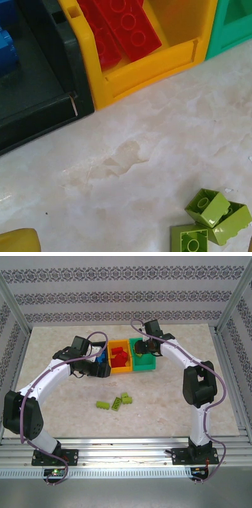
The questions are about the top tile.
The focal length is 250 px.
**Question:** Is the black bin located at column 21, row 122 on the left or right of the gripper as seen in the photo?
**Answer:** Left

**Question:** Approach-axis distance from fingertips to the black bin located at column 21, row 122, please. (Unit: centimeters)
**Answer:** 9.7 cm

